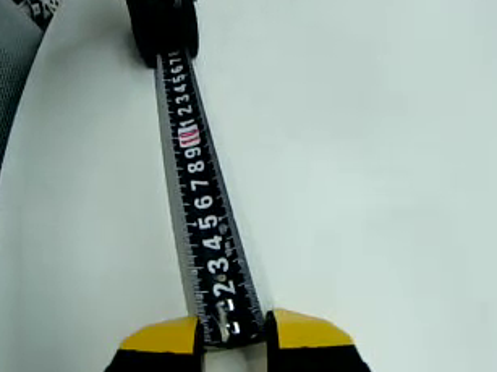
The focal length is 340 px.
open gripper how much for the black tape measure at column 230, row 316? Give it in m. Use a full sentence. To grasp the black tape measure at column 230, row 316, the gripper must open about 0.026 meters.
Estimate depth: the black tape measure at column 230, row 316. Give it in m. Use a full sentence. The distance from the camera to the black tape measure at column 230, row 316 is 0.113 meters.
